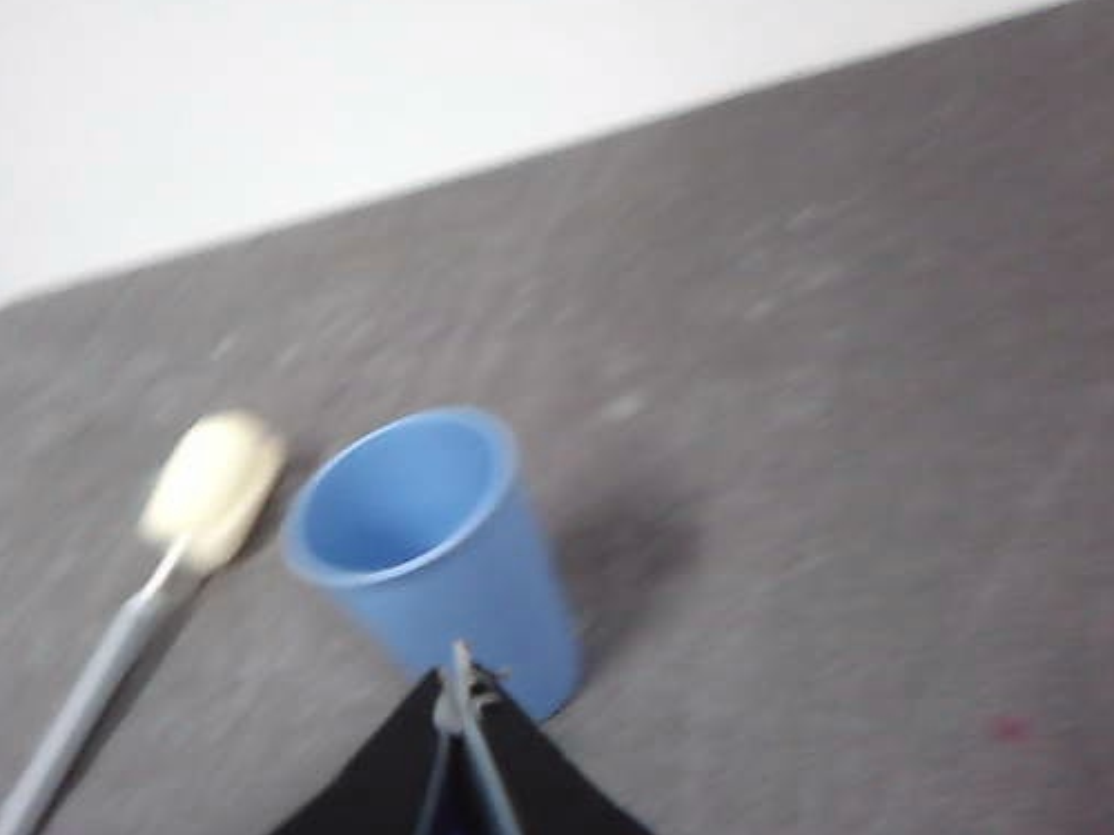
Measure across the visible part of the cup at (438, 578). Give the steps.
True size ≈ 7.3 cm
Endpoints: (344, 609), (544, 545)
Apparent size = √((544 − 344)² + (609 − 545)²) = 210 px
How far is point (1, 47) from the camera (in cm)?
81.4
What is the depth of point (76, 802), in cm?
44.8
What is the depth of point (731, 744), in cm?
33.8
